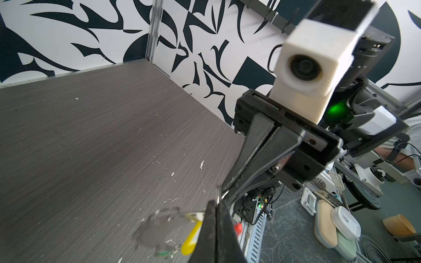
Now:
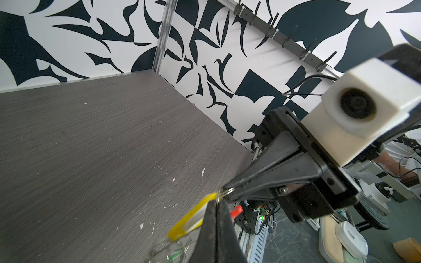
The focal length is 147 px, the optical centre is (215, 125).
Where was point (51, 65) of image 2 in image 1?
[35, 58]
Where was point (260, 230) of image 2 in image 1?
[258, 218]
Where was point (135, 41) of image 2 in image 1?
[124, 28]
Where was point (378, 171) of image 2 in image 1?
[374, 158]
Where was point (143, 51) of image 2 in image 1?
[134, 38]
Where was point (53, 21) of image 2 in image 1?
[31, 9]
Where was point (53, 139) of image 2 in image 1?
[45, 138]
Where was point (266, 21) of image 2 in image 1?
[265, 3]
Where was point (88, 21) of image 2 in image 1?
[71, 7]
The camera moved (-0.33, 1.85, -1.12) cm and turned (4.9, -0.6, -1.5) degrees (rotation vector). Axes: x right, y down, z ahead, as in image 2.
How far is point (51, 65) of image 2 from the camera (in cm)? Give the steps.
Same point in image 1: (35, 58)
Lens distortion: small, but non-square pixels can throw off triangulation
Estimated depth ≈ 48.5 cm
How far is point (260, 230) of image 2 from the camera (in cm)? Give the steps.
Same point in image 1: (258, 218)
Lens distortion: small, but non-square pixels can throw off triangulation
Estimated depth ≈ 45.9 cm
